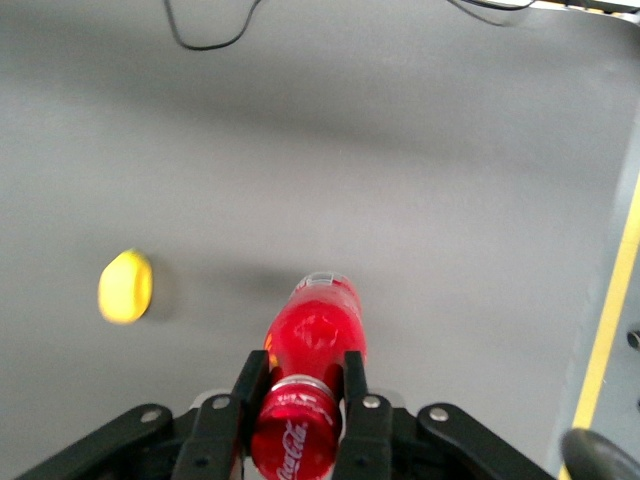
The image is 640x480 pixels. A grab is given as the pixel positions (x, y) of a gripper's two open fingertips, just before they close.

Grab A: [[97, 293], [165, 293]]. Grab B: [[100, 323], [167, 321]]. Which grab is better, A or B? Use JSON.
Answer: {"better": "A", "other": "slips"}

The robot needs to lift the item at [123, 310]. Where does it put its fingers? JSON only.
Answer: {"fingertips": [[97, 281], [165, 287]]}

